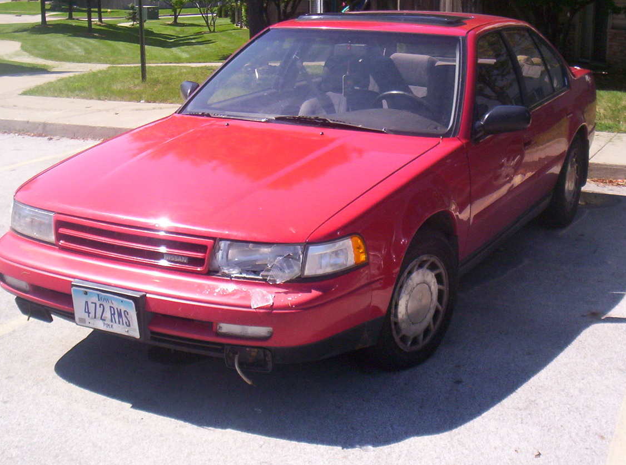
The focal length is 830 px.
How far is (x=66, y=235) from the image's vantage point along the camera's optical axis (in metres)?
3.70

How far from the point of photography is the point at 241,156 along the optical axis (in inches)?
160

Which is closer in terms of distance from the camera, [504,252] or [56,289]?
[56,289]

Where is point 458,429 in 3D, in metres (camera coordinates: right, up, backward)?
(0.61, -0.83, -3.52)

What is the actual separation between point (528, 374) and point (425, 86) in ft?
5.35

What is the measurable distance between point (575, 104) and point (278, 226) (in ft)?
11.9

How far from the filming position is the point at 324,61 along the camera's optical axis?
4.81 m

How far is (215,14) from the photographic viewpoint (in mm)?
51436

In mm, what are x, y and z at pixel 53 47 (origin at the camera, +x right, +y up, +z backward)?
(-9653, 6885, -30891)

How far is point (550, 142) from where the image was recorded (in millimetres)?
5576

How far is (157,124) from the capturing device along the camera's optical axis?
4.79m

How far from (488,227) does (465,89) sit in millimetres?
795

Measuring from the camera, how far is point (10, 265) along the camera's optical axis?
12.5ft

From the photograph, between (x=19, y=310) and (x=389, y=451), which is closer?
(x=389, y=451)

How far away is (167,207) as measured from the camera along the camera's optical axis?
355cm

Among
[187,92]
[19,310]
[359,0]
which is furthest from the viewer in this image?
[359,0]

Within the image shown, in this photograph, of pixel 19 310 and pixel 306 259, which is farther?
pixel 19 310

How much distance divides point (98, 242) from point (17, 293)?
1.83ft

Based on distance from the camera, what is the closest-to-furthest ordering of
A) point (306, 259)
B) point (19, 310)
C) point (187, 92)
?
point (306, 259) < point (19, 310) < point (187, 92)

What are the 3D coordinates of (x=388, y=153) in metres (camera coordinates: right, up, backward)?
(0.37, 0.39, -4.06)

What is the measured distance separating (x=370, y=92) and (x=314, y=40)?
60 centimetres

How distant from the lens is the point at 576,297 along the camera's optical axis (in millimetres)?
5030

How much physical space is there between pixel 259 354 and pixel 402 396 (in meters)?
0.78
